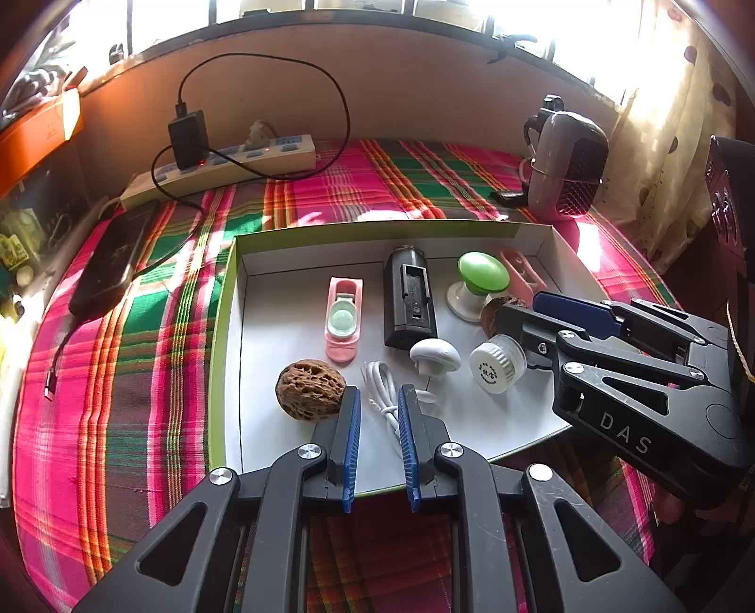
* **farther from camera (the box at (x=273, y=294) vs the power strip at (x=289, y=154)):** the power strip
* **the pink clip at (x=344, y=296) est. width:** 1.7 cm
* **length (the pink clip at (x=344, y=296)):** 4.6 cm
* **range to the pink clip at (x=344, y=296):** 15.7 cm
